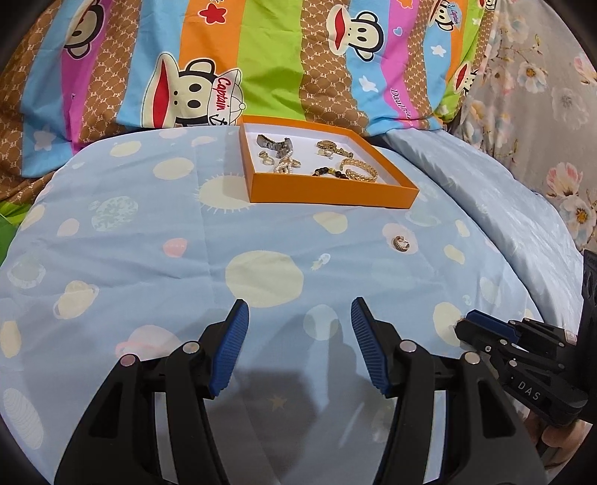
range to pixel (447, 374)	6.1 cm.
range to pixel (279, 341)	12.7 cm.
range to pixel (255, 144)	30.8 cm.
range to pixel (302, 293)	15.5 cm.
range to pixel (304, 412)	9.9 cm.
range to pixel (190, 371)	6.4 cm.
